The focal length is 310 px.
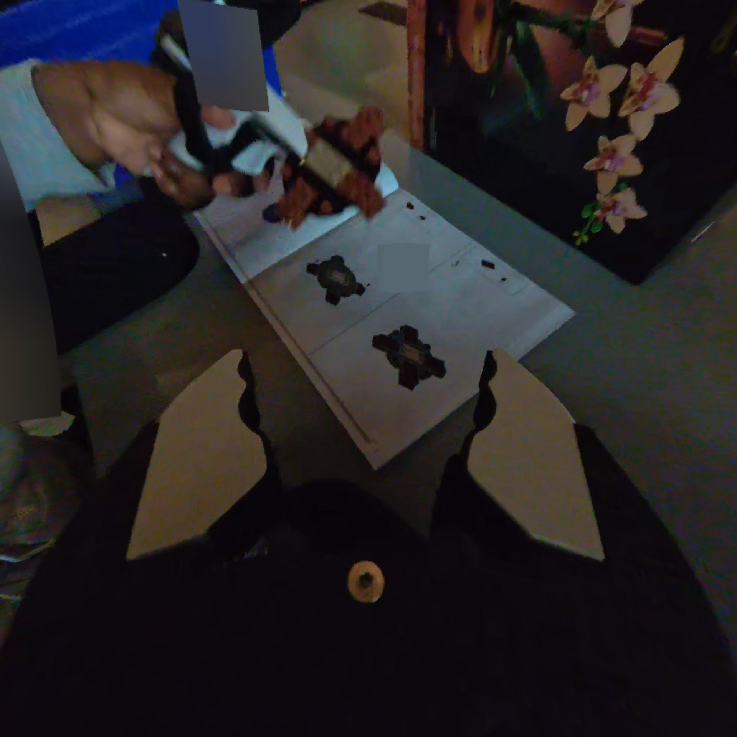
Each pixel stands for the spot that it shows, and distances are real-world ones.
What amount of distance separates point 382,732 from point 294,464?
6.59 inches

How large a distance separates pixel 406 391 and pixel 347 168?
5.57 inches

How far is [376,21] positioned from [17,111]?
529 mm

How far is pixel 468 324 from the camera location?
0.734 ft

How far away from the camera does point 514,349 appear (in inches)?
8.29

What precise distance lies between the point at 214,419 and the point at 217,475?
19 mm

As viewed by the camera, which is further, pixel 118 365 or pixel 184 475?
pixel 118 365

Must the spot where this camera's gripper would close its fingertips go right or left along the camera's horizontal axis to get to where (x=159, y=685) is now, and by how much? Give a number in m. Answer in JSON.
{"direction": "left", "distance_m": 0.025}

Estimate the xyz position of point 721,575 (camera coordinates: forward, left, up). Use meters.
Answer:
(0.145, -0.166, -0.098)

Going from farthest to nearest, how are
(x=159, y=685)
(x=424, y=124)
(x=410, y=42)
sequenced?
(x=424, y=124) → (x=410, y=42) → (x=159, y=685)

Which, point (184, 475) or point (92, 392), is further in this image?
point (92, 392)

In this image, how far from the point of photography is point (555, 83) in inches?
7.44

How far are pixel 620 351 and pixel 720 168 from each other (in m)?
0.100

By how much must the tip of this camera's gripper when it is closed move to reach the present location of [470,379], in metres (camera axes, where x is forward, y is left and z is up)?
(0.062, -0.069, -0.017)

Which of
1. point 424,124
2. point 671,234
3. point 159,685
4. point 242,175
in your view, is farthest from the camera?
point 424,124

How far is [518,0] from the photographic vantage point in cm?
18.1

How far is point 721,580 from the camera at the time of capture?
14.5cm

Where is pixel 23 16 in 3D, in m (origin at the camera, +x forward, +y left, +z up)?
(0.361, 0.403, 0.411)

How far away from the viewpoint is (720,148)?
0.148 meters

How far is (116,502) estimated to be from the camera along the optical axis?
0.064 metres

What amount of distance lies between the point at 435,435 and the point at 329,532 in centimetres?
8.2

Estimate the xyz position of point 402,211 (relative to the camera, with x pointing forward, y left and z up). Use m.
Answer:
(0.286, -0.032, 0.145)

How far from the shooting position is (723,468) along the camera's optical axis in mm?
164

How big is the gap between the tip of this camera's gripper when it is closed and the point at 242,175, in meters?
0.187

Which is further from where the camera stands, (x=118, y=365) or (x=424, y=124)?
(x=424, y=124)

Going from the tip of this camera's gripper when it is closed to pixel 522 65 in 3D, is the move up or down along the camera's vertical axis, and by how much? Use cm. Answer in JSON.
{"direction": "up", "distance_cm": 18.3}

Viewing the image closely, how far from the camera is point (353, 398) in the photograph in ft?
0.689
